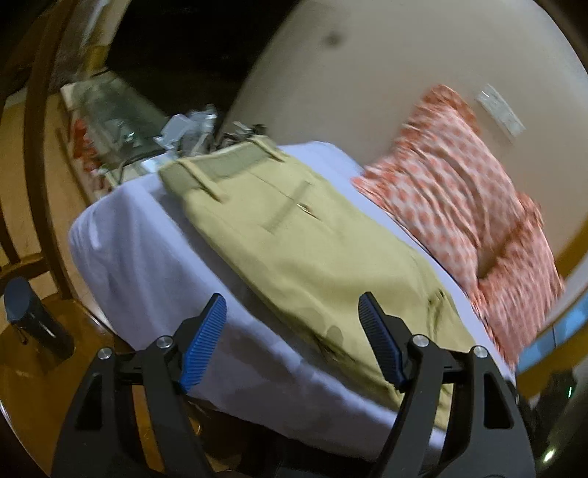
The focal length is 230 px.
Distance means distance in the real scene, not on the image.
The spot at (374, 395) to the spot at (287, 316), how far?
About 9.8 cm.
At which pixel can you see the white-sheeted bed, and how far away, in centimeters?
(140, 243), 14.0 cm
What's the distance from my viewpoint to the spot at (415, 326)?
I'd estimate 20.8 cm.
